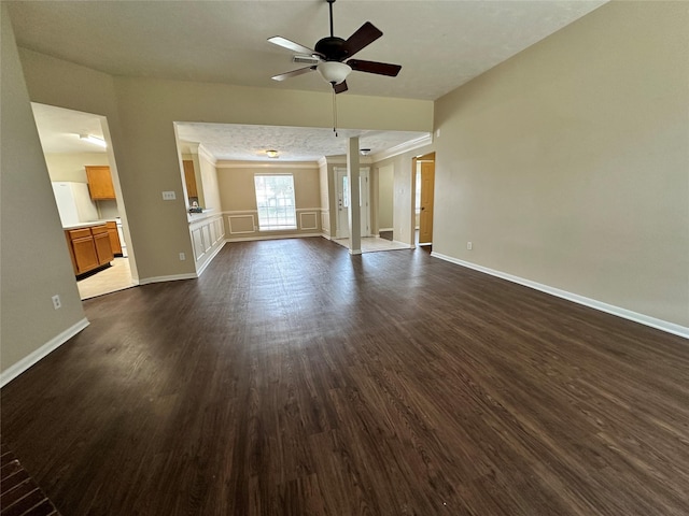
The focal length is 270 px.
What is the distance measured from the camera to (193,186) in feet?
21.1

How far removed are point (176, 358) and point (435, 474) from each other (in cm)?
208

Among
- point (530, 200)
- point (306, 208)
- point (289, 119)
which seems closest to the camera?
point (530, 200)

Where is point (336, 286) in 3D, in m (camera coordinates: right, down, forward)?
(-0.12, 0.42, 3.99)

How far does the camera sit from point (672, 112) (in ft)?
7.63

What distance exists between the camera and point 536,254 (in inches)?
142

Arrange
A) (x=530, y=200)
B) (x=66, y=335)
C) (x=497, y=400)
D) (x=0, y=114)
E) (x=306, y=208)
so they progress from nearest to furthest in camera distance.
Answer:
(x=497, y=400)
(x=0, y=114)
(x=66, y=335)
(x=530, y=200)
(x=306, y=208)

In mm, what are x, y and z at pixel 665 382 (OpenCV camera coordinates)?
(2131, 825, 1804)

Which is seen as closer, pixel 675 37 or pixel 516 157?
pixel 675 37

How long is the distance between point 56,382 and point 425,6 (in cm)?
439

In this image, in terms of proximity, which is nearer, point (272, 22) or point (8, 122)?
point (8, 122)

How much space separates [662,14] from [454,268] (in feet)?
11.3

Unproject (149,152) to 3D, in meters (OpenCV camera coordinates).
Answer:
(-2.94, -1.59, 4.09)

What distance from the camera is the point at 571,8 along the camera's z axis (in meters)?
2.68

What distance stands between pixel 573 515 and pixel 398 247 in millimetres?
5957

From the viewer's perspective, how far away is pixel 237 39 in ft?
9.75

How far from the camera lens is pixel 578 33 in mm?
2877

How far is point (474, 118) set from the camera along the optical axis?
4.35 metres

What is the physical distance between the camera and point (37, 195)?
7.88 feet

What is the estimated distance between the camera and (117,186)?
4000 mm

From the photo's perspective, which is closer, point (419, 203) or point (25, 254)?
point (25, 254)

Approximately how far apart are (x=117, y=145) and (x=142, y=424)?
4059 millimetres

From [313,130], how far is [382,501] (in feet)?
16.4
